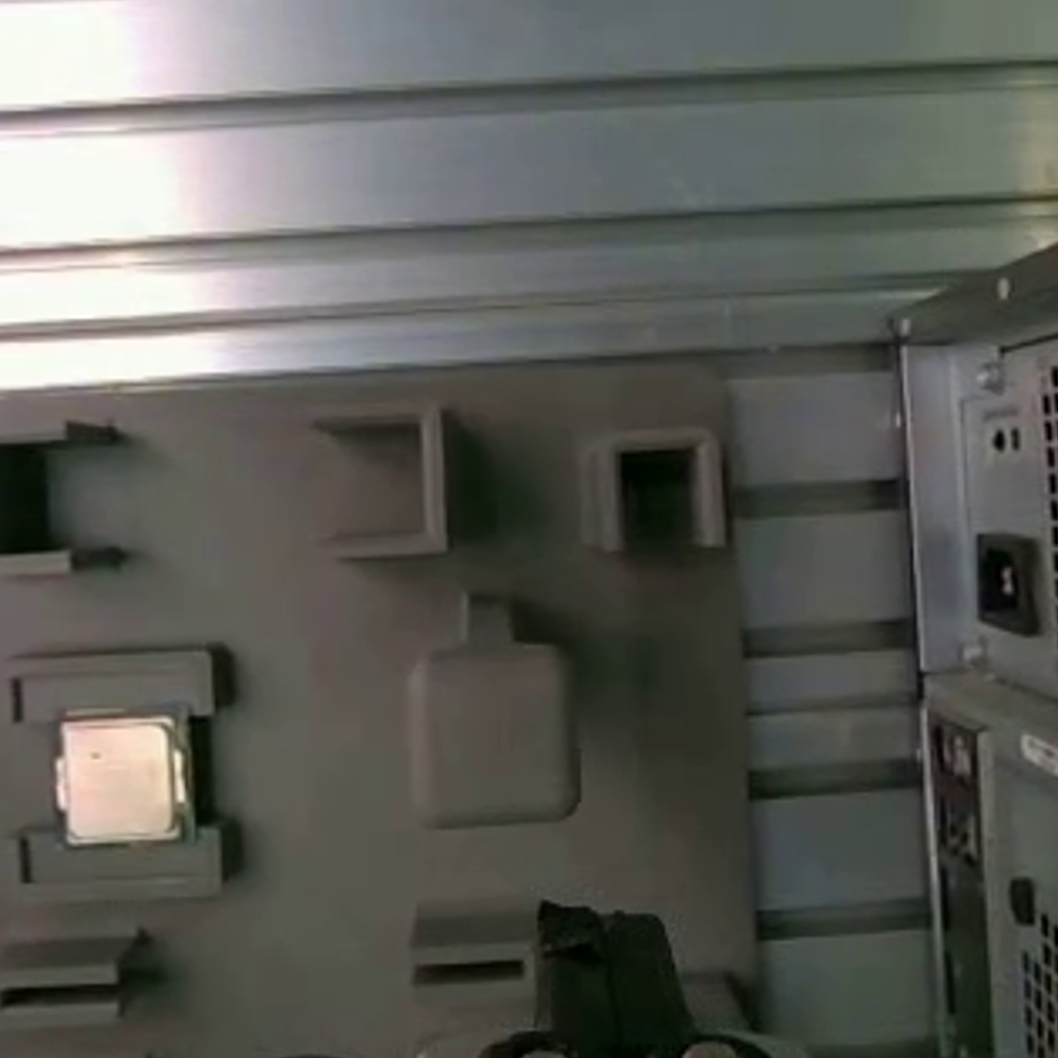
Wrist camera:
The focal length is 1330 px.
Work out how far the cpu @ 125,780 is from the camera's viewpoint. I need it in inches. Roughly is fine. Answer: 14 inches
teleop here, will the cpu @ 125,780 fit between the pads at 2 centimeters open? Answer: no
